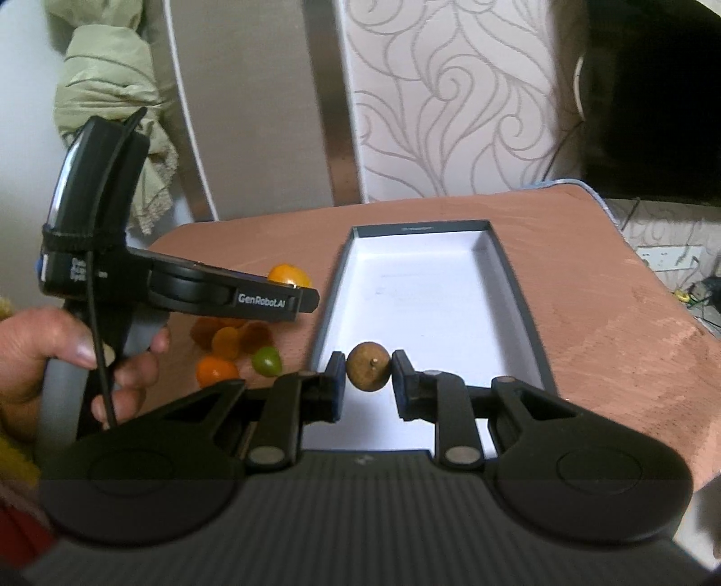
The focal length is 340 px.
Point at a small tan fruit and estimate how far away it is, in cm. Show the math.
Pixel: (369, 361)
Opposite edges: (368, 341), (368, 391)
Apparent size = 391 - 341 = 50 px
Physical size ≈ 2.1 cm
Depth = focal length × physical size / apparent size = 340 × 2.1 / 50 = 14.3 cm
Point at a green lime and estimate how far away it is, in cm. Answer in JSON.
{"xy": [266, 363], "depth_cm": 27.9}
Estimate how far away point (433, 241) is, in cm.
41.5
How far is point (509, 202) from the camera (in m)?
0.541
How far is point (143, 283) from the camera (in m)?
0.123
